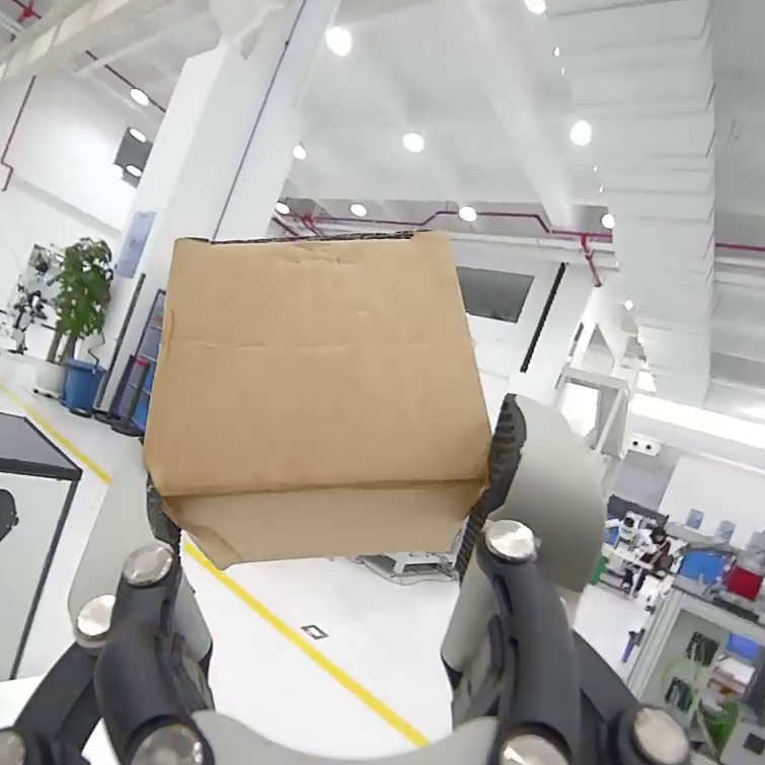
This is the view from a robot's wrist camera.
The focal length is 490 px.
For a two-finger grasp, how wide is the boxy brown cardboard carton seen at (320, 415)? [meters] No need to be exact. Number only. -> 0.08
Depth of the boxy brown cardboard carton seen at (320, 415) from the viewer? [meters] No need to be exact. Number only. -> 0.11
